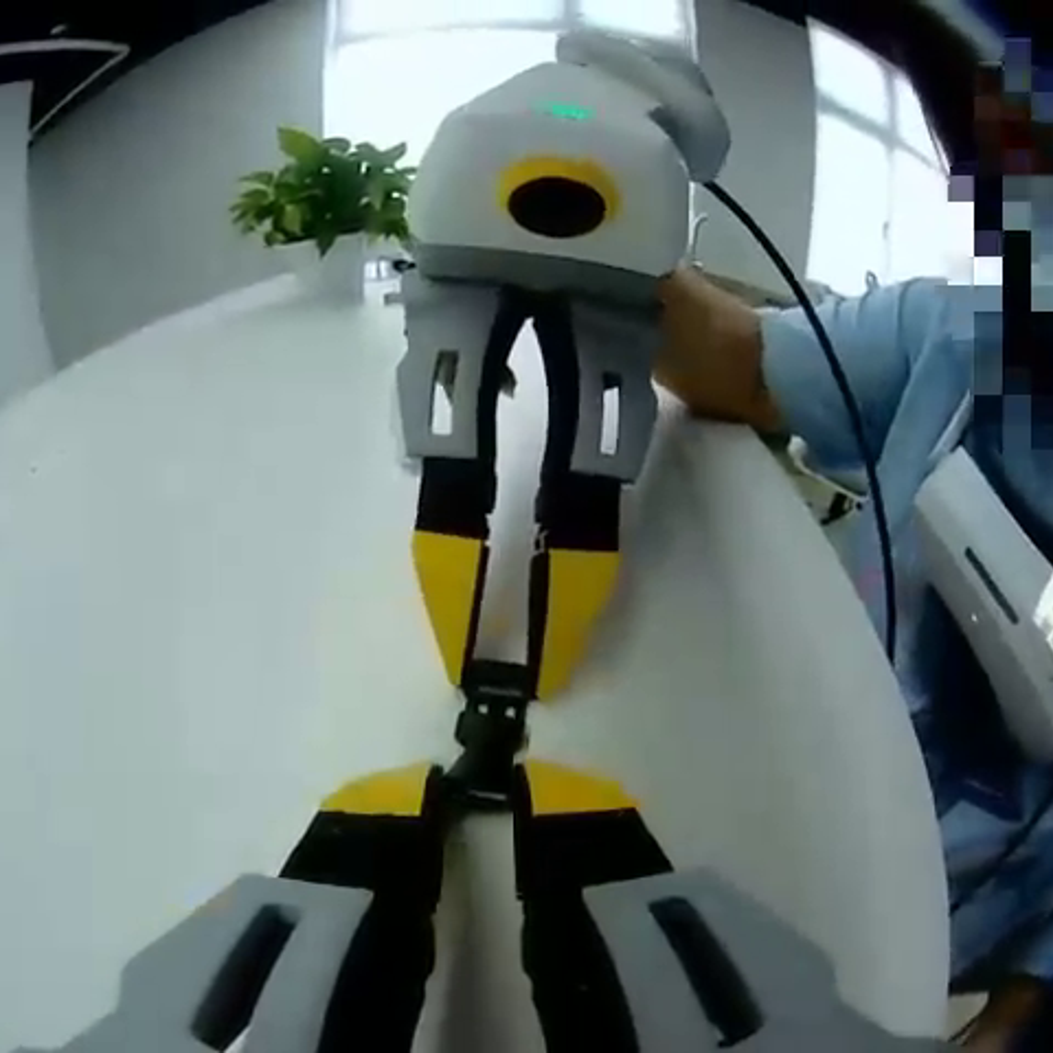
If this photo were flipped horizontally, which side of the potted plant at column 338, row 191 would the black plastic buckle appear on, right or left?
left

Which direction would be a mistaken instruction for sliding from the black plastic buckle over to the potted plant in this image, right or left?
right

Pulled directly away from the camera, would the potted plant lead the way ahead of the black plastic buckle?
yes

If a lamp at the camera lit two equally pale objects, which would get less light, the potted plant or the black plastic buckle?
the potted plant

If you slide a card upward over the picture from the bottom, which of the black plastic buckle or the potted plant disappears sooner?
the black plastic buckle

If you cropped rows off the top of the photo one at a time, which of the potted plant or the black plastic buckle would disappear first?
the potted plant

